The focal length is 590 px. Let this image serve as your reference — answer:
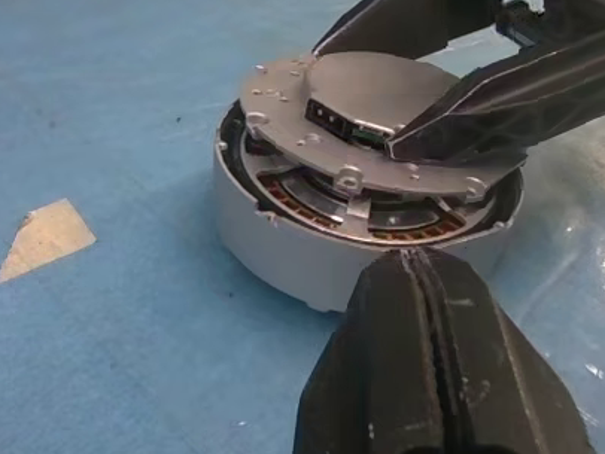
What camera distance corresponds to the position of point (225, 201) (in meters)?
0.162

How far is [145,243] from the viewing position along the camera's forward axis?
7.25 inches

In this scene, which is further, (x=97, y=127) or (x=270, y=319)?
(x=97, y=127)

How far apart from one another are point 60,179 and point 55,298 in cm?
5.5

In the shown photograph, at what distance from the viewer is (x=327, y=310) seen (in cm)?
15.9

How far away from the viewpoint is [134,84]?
260 millimetres

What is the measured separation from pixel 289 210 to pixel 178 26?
7.98 inches

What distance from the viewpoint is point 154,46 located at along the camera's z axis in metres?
0.291

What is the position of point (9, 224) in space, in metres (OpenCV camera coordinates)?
(-0.089, -0.001, 0.185)

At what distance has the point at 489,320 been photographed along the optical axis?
0.073 m

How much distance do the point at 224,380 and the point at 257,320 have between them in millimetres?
21

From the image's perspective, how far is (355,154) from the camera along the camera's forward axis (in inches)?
6.18

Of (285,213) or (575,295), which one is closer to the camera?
(285,213)

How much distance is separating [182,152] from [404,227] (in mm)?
105

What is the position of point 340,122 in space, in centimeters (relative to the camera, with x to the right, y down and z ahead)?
(1.1, -2.9, 16.2)

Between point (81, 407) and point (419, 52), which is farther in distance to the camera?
point (419, 52)

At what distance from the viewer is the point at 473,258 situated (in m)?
0.157

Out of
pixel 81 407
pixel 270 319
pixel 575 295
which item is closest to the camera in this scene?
pixel 81 407

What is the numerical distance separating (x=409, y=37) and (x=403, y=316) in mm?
150

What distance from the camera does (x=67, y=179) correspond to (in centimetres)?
20.4

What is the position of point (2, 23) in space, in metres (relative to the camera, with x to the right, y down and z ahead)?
(-0.147, -0.100, 0.294)

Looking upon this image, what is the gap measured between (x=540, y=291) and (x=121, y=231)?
5.39 inches

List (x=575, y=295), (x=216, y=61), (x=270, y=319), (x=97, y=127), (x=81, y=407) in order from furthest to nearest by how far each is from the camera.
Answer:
(x=216, y=61)
(x=97, y=127)
(x=575, y=295)
(x=270, y=319)
(x=81, y=407)
